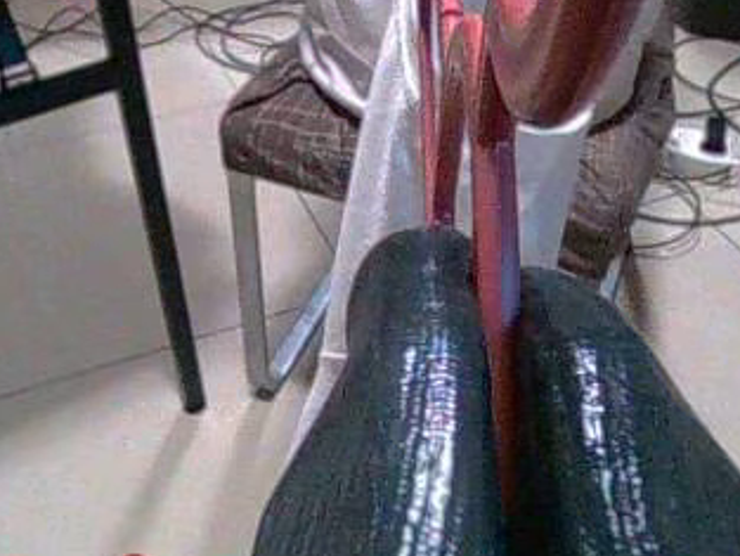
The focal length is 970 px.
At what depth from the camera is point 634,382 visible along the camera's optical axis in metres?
0.071

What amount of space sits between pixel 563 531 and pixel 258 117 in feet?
2.875

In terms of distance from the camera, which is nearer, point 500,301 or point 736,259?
point 500,301

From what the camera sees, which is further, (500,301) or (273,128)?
(273,128)

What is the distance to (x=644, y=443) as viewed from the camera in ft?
0.215

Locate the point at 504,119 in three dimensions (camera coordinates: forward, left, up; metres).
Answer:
(0.086, -0.012, 0.014)

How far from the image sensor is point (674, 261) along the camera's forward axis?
137.4 cm

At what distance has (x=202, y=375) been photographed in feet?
3.865

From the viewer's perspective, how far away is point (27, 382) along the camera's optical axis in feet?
3.818

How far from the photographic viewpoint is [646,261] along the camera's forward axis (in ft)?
4.506

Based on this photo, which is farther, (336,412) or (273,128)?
(273,128)

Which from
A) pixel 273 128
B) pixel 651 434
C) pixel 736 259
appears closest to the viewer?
pixel 651 434

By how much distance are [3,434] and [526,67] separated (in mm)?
1146

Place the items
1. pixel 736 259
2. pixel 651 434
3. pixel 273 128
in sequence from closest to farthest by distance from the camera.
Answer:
pixel 651 434
pixel 273 128
pixel 736 259

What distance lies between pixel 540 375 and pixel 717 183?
1.531 m

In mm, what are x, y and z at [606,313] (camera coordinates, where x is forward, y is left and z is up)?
(79, -20, -3)

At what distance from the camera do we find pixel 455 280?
0.083 m

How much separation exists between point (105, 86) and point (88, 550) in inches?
18.86

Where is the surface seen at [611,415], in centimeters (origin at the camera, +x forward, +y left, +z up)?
(6.8, -1.7, -1.0)

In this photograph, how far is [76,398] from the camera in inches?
45.19

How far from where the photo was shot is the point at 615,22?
59 millimetres

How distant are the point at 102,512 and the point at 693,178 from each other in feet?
3.295

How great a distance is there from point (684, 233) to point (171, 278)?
2.591ft
